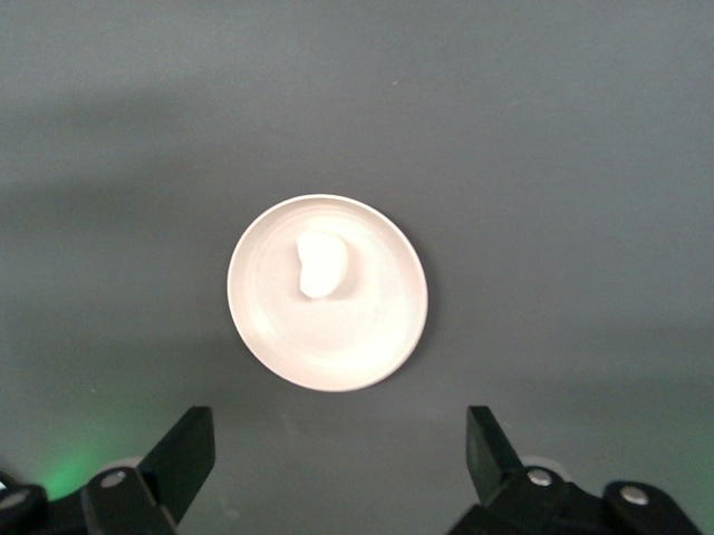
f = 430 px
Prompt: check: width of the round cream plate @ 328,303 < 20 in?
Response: Yes

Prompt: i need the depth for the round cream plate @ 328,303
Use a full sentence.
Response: The round cream plate @ 328,303 appears at a camera distance of 43.6 cm.

